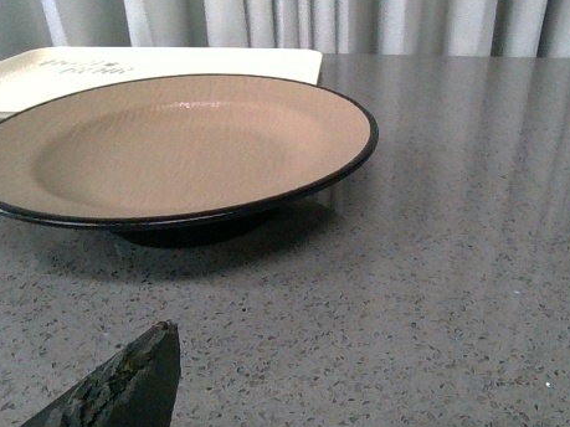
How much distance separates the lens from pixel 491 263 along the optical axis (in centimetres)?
24.5

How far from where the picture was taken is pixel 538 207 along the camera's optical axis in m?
0.295

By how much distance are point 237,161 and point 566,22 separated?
22.91 inches

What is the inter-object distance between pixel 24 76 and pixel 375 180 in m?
0.471

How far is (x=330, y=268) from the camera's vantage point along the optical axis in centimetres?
24.6

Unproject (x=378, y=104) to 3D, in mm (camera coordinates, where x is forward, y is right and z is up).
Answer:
(491, 94, 108)

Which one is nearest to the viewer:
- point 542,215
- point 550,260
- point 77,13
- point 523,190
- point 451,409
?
point 451,409

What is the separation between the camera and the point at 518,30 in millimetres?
670

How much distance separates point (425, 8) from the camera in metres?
0.676

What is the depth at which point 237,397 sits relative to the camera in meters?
0.178

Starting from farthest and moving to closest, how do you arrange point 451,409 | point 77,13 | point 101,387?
point 77,13 → point 451,409 → point 101,387

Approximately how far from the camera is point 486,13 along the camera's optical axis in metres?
0.652

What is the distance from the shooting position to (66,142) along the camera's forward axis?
1.037ft

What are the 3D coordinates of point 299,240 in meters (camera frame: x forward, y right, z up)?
(0.271, 0.009, -0.015)

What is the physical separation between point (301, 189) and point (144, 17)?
1.896 ft

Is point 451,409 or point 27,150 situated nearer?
point 451,409

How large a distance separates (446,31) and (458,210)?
1.618ft

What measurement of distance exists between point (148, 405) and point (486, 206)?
0.262m

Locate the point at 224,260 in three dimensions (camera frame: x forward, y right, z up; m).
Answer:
(0.256, -0.031, -0.024)

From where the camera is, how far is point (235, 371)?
18.9cm

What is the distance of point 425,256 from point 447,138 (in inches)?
7.24

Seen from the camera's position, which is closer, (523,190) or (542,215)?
(542,215)

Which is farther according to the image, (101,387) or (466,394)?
(466,394)
